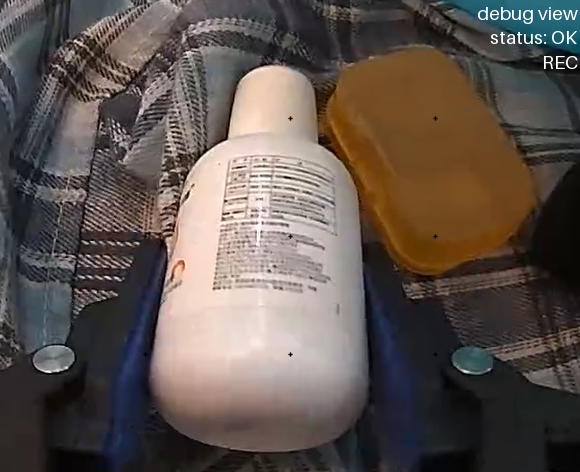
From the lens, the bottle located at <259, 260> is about 9.2 centimetres away.
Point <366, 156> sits 13.2 centimetres from the camera.
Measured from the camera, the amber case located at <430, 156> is 13.3 centimetres away.
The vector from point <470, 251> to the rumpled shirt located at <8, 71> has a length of 12.6 centimetres.
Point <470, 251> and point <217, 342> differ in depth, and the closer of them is point <217, 342>.
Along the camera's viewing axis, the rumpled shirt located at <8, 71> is 12.8 centimetres out.
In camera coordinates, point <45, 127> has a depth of 13.8 centimetres.
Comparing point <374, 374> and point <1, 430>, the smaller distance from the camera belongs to point <1, 430>.
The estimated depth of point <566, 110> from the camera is 16.4 centimetres.
